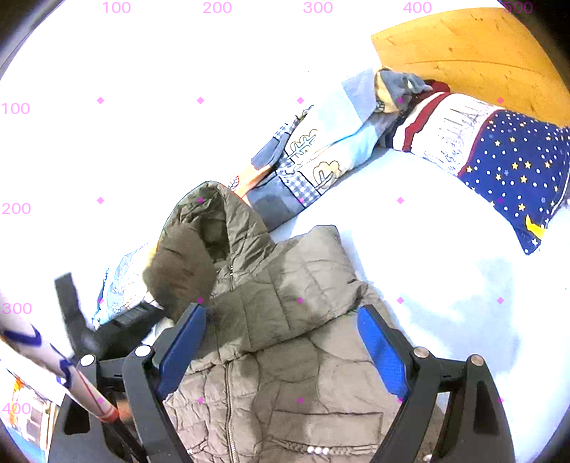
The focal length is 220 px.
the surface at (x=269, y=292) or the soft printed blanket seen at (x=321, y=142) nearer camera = The surface at (x=269, y=292)
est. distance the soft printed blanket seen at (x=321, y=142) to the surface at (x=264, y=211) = 25.3 cm
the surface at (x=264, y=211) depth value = 59.6 cm
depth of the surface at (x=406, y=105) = 50.0 cm
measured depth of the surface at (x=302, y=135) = 61.3 cm
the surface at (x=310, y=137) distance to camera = 59.5 cm
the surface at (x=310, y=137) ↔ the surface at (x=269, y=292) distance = 47.2 cm
